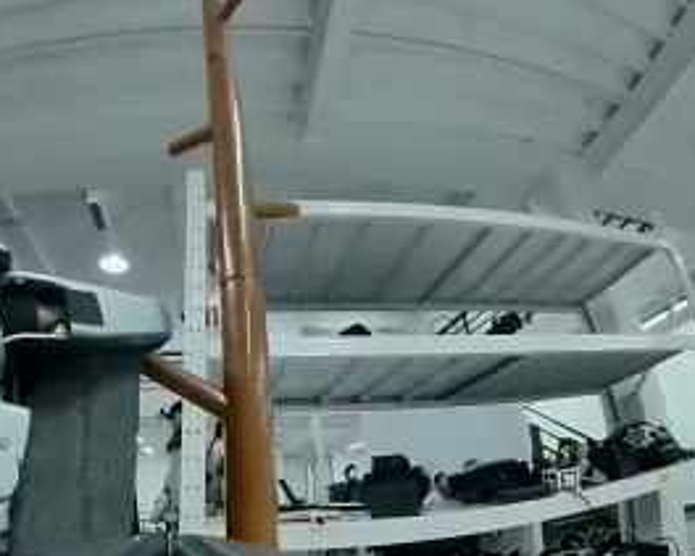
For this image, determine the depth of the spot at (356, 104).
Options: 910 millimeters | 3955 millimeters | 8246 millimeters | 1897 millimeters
1897 millimeters
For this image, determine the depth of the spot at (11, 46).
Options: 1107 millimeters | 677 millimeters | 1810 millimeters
1107 millimeters
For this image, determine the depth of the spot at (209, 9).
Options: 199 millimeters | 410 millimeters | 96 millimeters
410 millimeters
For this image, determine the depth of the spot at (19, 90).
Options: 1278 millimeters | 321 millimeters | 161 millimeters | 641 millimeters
1278 millimeters
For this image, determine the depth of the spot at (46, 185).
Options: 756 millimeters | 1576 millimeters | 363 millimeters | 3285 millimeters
1576 millimeters
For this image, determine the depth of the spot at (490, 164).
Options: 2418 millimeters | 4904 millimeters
2418 millimeters
